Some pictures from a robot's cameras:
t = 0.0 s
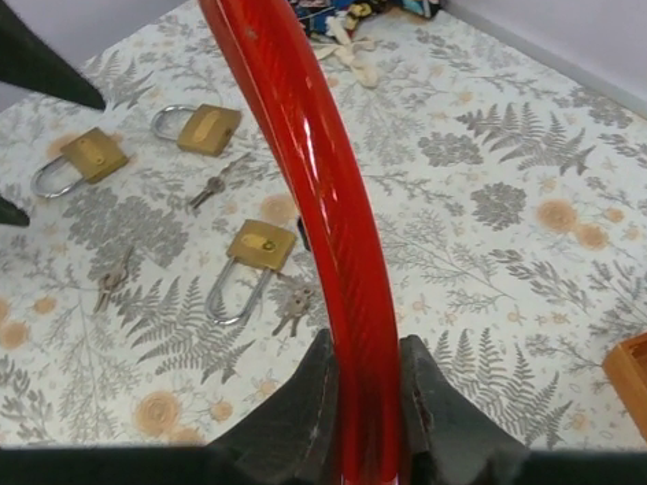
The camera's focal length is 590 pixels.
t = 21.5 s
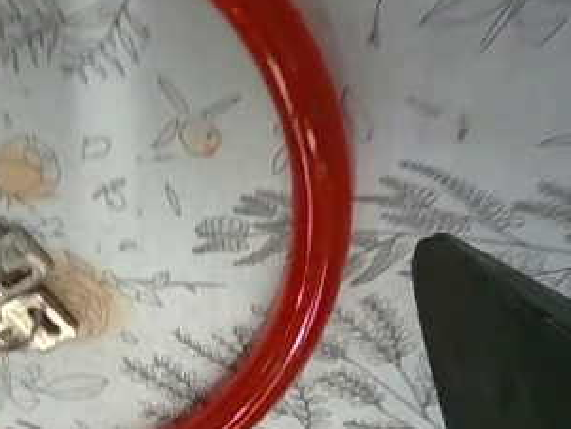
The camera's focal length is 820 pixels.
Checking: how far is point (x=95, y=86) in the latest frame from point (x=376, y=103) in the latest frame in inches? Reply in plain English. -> Roughly 2.4 inches.
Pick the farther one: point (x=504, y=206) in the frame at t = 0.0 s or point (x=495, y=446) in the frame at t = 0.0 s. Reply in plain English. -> Point (x=504, y=206) in the frame at t = 0.0 s sits farther back.
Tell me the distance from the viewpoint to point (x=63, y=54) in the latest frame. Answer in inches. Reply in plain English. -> Somewhere near 6.9 inches.
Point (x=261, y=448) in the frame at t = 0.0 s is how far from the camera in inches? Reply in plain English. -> Roughly 3.0 inches from the viewpoint.
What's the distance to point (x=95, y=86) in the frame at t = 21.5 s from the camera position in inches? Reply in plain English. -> Estimated at 7.1 inches.
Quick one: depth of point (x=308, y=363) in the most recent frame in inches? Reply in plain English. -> Its depth is about 8.4 inches.
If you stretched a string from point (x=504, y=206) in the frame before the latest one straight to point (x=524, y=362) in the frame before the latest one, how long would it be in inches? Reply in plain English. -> Somewhere around 6.8 inches.
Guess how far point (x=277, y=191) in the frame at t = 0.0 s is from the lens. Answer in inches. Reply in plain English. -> It's about 25.7 inches away.
